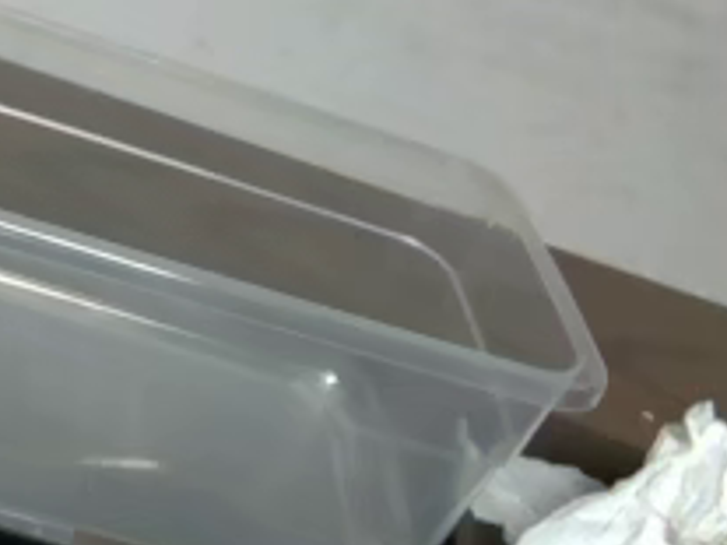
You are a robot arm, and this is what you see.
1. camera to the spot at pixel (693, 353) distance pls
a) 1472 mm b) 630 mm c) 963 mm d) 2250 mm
b
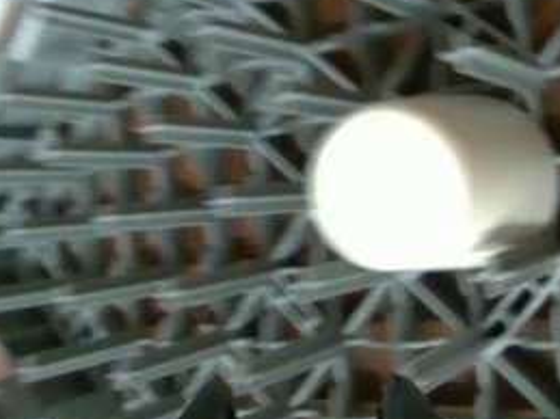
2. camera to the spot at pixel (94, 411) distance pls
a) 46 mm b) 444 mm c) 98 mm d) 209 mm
b
